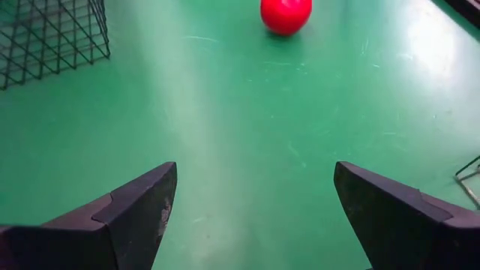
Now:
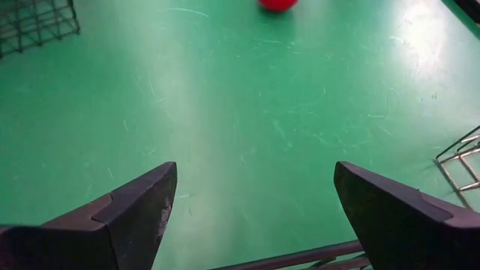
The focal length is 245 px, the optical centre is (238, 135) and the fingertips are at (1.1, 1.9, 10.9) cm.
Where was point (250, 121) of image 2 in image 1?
[263, 143]
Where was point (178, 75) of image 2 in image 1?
[192, 100]
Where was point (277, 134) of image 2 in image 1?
[291, 155]
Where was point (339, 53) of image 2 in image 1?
[348, 72]
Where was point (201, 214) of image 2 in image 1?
[216, 237]
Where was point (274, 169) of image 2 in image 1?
[289, 190]
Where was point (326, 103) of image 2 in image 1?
[339, 122]
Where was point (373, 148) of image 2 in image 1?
[390, 165]
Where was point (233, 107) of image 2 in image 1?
[246, 130]
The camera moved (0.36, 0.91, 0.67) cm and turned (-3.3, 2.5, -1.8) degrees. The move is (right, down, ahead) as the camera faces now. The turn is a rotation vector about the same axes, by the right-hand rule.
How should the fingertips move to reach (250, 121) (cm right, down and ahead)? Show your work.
Match in image 1: (263, 143)
Lens distortion: small
Without the rotation = (263, 143) rotated by (3.3, -2.5, 1.8) degrees = (252, 129)
Parallax in y = 129 - 121 = 8 px, too small to triangulate
Depth by eye ≈ 27.5 cm
Right of the camera = (x - centre x) × depth / focal length = (250 - 238) × 27.5 / 245 = 1.3 cm
Down from the camera = (y - centre y) × depth / focal length = (121 - 135) × 27.5 / 245 = -1.6 cm
Offset = (right, down, depth) - fingertips = (1.3, -1.6, 27.5) - (1.1, 1.9, 10.9) = (0.2, -3.5, 16.6) cm
Is that point where the fingertips would close? no
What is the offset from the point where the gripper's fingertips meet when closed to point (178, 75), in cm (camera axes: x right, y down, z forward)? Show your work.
Match in image 1: (192, 100)
Lens distortion: small
Without the rotation = (192, 100) rotated by (3.3, -2.5, 1.8) degrees = (182, 83)
Parallax in y = 83 - 75 = 8 px, too small to triangulate
Depth by eye ≈ 30.4 cm
Right of the camera ≈ -7.6 cm
Down from the camera ≈ -7.6 cm
Offset = (right, down, depth) - fingertips = (-7.6, -7.6, 30.4) - (1.1, 1.9, 10.9) = (-8.7, -9.5, 19.5) cm
Is that point where the fingertips would close? no
